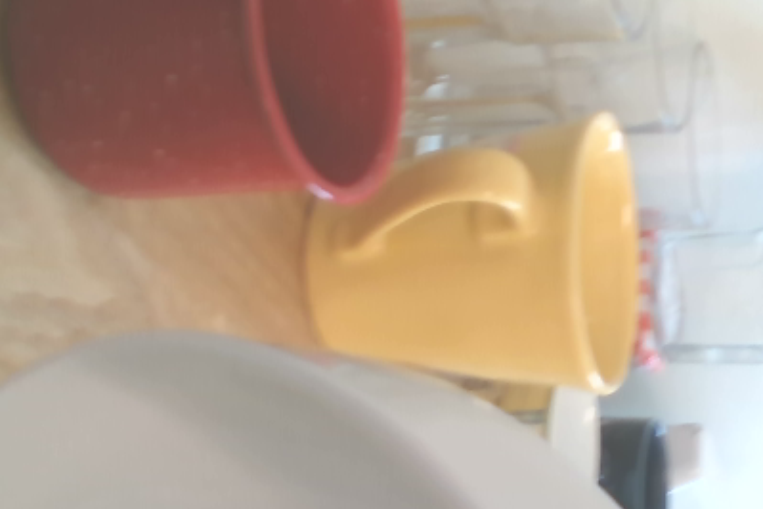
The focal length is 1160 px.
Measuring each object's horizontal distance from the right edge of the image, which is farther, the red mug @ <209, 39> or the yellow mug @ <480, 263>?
the red mug
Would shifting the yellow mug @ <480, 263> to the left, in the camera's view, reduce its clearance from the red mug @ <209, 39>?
yes
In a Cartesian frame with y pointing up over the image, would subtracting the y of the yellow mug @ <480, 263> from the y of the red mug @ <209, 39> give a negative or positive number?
positive
